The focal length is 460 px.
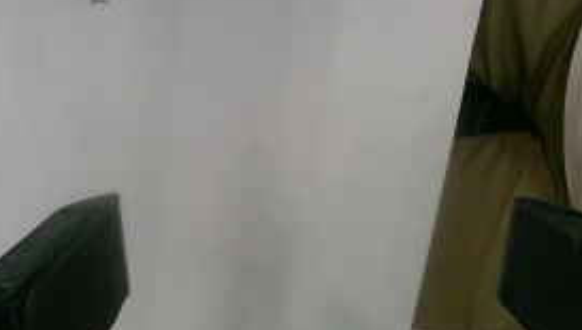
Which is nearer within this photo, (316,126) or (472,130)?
(316,126)

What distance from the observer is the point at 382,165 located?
0.711 feet

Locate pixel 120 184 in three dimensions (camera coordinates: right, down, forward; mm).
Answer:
(-77, 9, 205)

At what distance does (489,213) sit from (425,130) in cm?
16.3

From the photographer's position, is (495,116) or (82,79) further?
(495,116)

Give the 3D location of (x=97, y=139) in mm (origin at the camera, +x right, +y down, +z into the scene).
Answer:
(-86, -11, 201)

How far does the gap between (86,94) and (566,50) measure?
1.059ft

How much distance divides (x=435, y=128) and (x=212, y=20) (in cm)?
11.1

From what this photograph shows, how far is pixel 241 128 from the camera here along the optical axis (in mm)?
207

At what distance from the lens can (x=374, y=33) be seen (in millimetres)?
208

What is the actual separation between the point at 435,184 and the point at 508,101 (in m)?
0.227

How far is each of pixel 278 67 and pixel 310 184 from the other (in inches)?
2.15

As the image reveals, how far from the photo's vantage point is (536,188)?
13.78 inches

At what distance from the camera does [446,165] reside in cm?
22.0

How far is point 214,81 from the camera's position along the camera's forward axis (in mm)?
203

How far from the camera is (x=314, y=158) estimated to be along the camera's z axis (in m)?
0.213

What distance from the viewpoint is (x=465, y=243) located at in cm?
34.7

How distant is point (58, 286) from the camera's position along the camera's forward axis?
0.220 ft

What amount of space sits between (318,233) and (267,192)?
31 mm

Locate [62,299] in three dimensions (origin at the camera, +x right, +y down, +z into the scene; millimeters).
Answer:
(-35, 21, 68)
